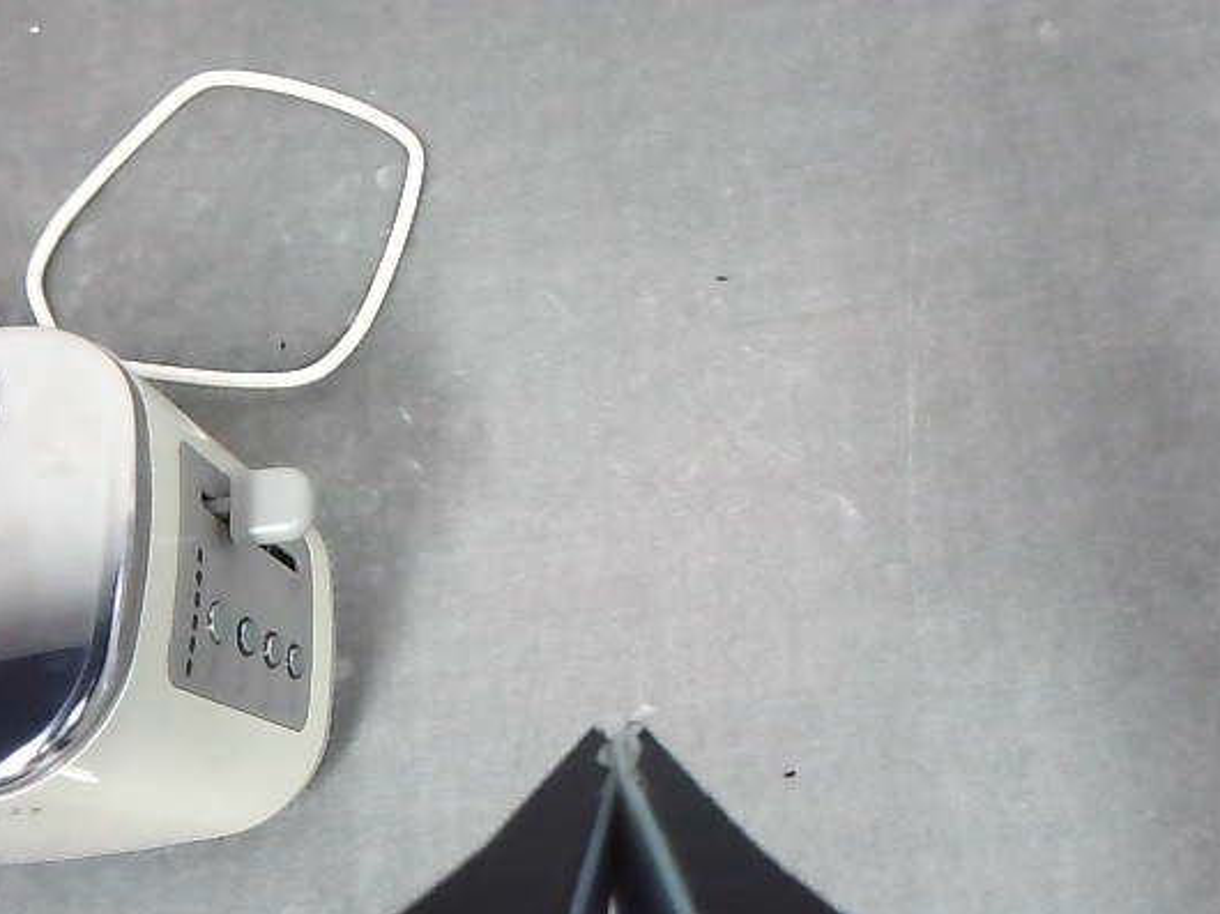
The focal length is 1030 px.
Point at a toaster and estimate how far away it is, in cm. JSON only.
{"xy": [90, 622], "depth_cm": 30.0}
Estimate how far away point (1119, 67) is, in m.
0.535
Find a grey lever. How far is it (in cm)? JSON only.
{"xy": [265, 500], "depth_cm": 35.4}
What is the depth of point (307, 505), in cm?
36.1
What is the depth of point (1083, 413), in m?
0.479
